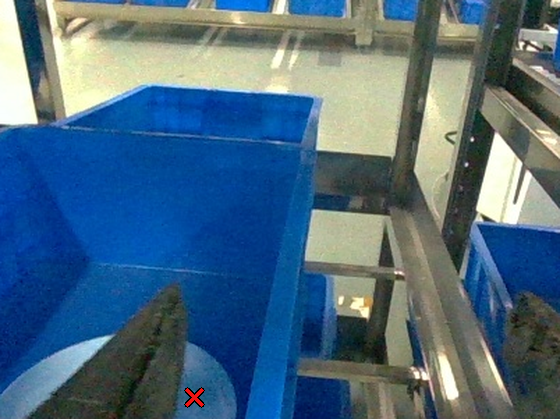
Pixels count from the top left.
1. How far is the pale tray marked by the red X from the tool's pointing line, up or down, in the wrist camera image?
Down: 31.1cm
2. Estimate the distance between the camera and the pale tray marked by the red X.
Approximately 45.2cm
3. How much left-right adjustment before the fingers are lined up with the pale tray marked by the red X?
Left: 9.4cm
